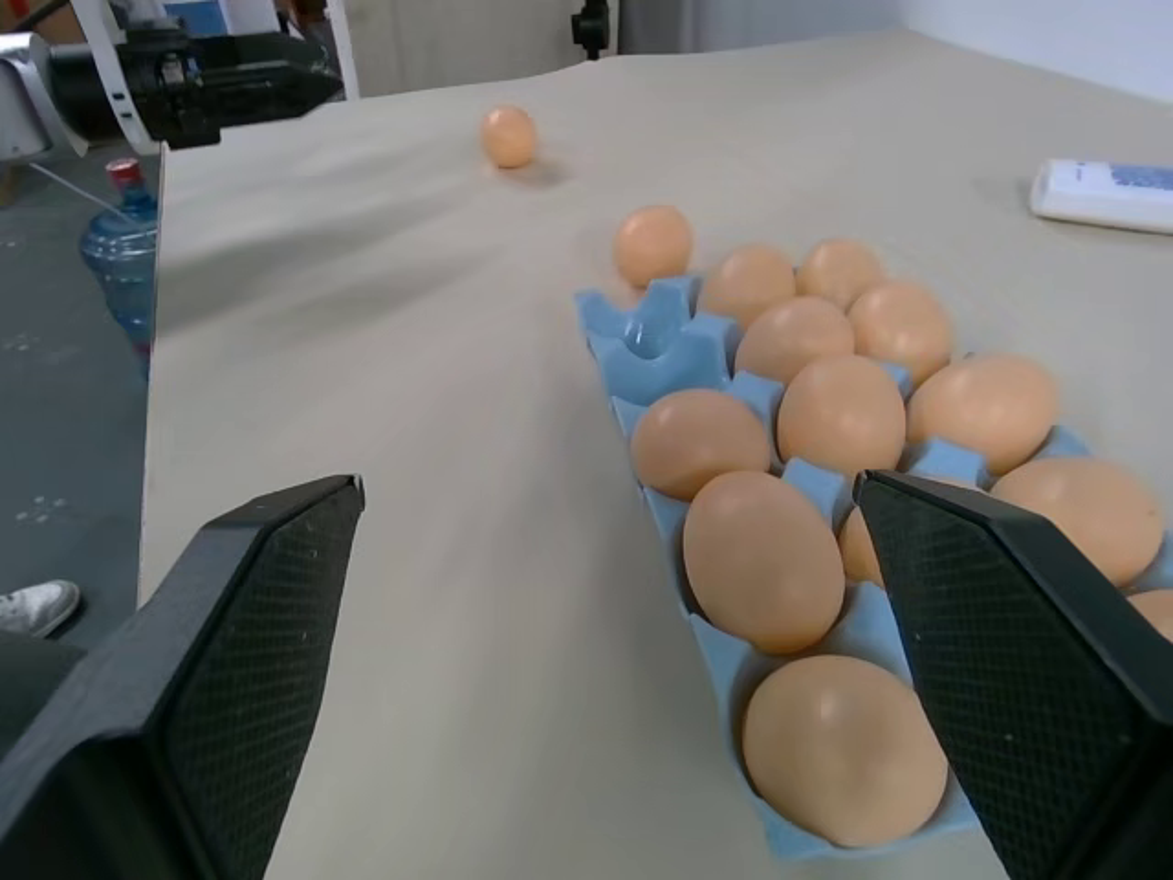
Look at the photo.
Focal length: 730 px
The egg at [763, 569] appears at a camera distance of 197 millimetres.
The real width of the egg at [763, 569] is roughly 41 millimetres.
